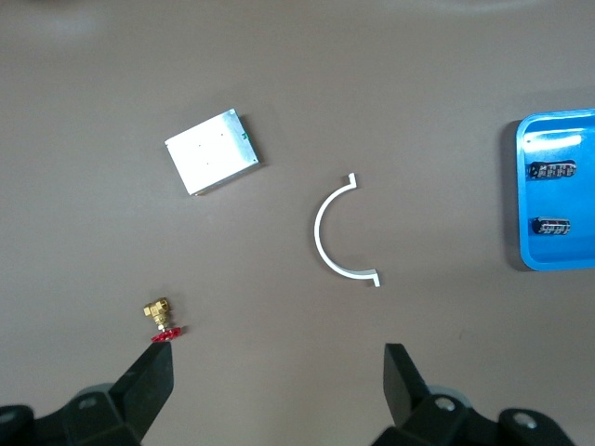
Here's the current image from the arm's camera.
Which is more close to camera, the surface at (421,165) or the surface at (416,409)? Closer: the surface at (416,409)
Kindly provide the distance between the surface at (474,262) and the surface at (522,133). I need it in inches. My estimate is 9.1 inches.
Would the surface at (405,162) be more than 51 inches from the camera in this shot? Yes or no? no
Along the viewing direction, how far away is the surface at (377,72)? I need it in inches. Roughly 24.5 inches.
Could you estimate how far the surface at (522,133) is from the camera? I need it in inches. Estimated at 23.3 inches.
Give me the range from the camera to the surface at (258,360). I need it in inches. About 26.0 inches from the camera.
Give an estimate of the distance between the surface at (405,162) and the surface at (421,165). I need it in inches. The distance is about 1.1 inches.
